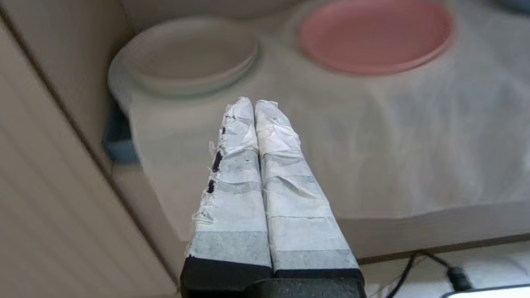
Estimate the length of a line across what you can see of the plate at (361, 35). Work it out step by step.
Actual span ≈ 20.3 cm
Edges: (299, 44), (452, 23)
Span in pixels = √((452 - 299)² + (44 - 23)²) = 154 px
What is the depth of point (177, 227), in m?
0.548
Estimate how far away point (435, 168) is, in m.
0.468
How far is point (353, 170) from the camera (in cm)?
47.1
